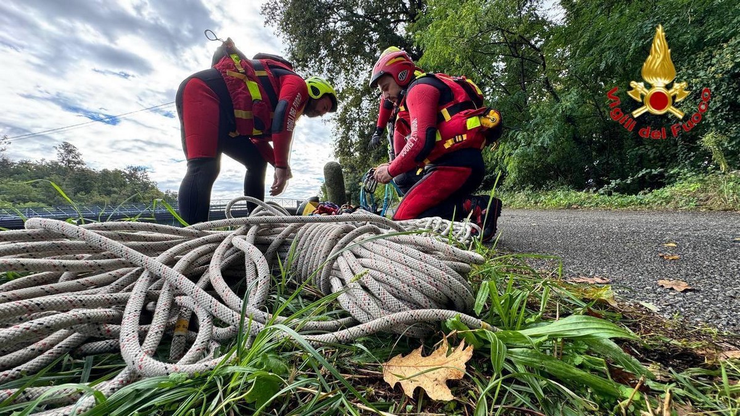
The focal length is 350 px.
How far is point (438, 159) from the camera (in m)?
1.921
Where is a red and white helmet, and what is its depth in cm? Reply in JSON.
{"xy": [393, 68], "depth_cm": 222.2}
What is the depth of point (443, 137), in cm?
188.4
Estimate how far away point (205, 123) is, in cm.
207.0
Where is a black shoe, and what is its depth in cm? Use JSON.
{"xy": [484, 214], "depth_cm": 187.7}
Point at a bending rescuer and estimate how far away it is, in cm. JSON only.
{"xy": [242, 122], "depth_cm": 227.0}
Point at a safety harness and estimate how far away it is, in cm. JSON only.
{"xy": [454, 115], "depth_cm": 189.2}
